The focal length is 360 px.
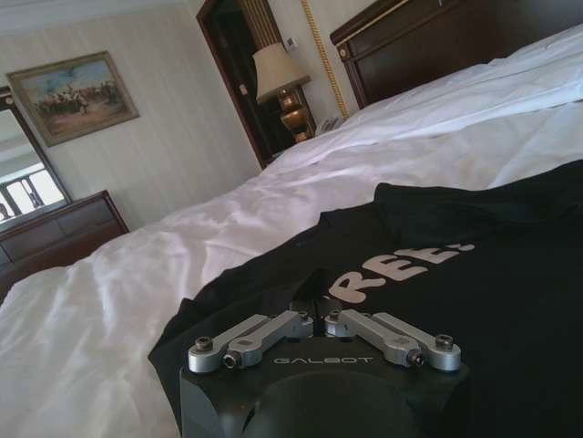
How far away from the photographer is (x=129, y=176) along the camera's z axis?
3.327 m

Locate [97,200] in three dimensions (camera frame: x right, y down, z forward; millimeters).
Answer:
(-1498, -183, 2753)

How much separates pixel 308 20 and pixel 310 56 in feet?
0.771

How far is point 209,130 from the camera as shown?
369.5 centimetres

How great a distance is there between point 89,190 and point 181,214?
222.4cm

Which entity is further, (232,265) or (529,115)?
(529,115)

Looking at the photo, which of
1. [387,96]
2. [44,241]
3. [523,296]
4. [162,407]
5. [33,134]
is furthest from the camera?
[33,134]

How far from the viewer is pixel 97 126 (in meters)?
3.173

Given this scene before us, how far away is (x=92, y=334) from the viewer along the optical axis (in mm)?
509

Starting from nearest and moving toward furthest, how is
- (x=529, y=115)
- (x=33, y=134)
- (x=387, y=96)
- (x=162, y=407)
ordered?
(x=162, y=407), (x=529, y=115), (x=387, y=96), (x=33, y=134)

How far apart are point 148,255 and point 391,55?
1886 millimetres

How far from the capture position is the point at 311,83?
2749mm

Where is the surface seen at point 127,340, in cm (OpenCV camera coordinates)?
(-20.7, 14.7, 45.1)

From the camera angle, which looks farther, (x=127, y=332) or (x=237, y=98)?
(x=237, y=98)

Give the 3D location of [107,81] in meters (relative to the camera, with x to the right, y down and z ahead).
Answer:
(-1.664, -1.275, 3.199)

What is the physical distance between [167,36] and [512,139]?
3.690m

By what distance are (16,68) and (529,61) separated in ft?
11.629

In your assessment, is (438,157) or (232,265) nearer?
(232,265)

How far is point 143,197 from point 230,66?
1582mm

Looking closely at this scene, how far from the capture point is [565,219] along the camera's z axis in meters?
0.289

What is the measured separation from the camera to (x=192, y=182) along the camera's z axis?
3624mm

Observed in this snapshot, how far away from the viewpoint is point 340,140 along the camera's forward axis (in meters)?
1.237

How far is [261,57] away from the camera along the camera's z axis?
2.559 meters
